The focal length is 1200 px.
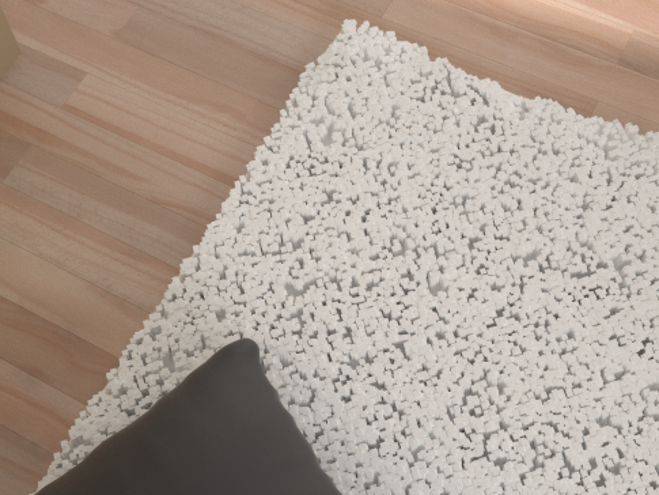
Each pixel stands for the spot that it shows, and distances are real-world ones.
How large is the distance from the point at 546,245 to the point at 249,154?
518 mm

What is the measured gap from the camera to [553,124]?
1978 mm

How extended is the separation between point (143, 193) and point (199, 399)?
0.49 meters

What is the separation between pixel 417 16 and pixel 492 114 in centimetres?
27

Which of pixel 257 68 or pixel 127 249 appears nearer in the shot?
pixel 127 249

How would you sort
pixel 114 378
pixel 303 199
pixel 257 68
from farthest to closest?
pixel 257 68 > pixel 303 199 > pixel 114 378

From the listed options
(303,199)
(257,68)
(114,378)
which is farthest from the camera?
(257,68)

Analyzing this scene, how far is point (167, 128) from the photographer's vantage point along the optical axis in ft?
6.73

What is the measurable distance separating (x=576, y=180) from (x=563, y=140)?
73 mm

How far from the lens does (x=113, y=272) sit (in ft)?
6.33

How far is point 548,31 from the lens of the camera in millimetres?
2103

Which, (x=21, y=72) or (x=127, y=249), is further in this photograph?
(x=21, y=72)

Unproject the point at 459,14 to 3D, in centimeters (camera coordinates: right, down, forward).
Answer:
(24, -42, 213)

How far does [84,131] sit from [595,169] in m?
0.87

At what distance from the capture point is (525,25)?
2113mm

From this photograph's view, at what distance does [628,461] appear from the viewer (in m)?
1.71

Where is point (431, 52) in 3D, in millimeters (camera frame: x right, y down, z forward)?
(180, -345, 2097)

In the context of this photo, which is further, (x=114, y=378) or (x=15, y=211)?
(x=15, y=211)

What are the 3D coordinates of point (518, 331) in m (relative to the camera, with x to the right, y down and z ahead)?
(0.28, 0.12, 1.81)

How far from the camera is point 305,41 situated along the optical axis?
2124 millimetres

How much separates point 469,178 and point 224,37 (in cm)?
54

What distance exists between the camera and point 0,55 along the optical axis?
6.88 feet

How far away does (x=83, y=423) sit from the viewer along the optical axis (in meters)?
1.77
